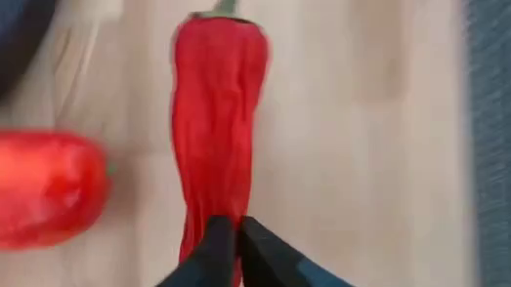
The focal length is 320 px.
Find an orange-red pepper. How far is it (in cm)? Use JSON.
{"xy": [3, 190], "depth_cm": 13.0}
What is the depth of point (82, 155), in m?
0.140
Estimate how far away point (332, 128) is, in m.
0.154
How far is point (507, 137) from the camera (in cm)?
14.0
